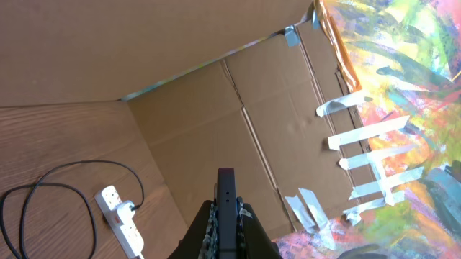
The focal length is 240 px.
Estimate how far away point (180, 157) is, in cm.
100.3
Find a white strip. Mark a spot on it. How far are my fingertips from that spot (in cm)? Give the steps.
Where the fingertips would meet: pixel (228, 212), depth ≈ 9.5 cm
White strip: pixel (377, 129), depth ≈ 94.1 cm
Forward = object depth - fingertip depth = 94.1 - 9.5 = 84.6 cm
Right of the fingertips ≈ 59.1 cm
Down from the fingertips ≈ -3.7 cm
Distance = √(forward² + right² + down²) = √(84.6² + 59.1² + (-3.7)²) = 103.3 cm
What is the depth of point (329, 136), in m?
0.954
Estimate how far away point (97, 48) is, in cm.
41.6
